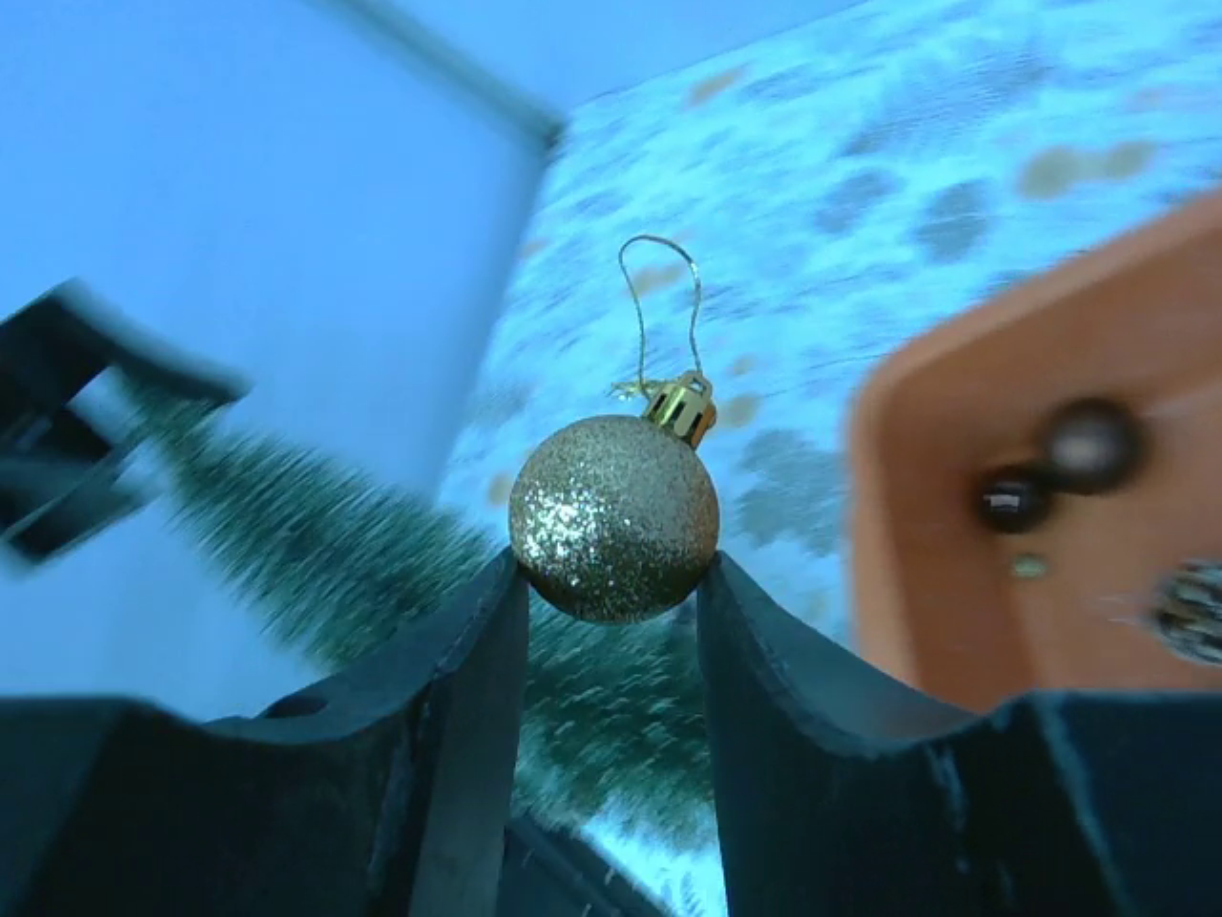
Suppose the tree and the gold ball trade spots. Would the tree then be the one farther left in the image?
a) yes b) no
b
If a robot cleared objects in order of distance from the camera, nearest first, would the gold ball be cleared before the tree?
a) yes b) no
a
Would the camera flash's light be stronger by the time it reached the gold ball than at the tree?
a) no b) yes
b
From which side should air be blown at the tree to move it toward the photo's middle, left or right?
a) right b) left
b
